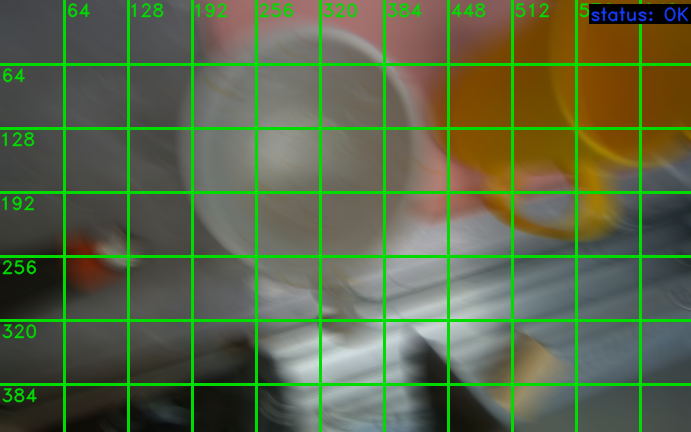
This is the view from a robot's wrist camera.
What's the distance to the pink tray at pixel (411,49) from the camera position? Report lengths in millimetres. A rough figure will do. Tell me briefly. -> Roughly 183 mm from the viewpoint.
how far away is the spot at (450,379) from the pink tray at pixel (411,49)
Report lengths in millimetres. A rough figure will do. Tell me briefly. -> Around 198 mm.
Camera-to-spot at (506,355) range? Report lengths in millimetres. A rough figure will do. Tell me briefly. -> Estimated at 223 mm.
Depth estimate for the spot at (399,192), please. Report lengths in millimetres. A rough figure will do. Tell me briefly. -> Its depth is about 110 mm.
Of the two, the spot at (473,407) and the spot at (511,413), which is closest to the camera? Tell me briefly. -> Closer: the spot at (473,407)
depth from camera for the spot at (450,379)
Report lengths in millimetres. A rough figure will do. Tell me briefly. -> Depth: 69 mm.
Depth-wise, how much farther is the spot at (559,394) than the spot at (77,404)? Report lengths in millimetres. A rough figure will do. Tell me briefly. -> The spot at (559,394) is 50 mm farther back.
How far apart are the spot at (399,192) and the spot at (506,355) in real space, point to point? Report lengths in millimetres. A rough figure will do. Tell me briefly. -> Estimated: 216 mm.
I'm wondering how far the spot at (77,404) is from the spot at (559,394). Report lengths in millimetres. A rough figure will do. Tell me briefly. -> They're about 415 mm apart.
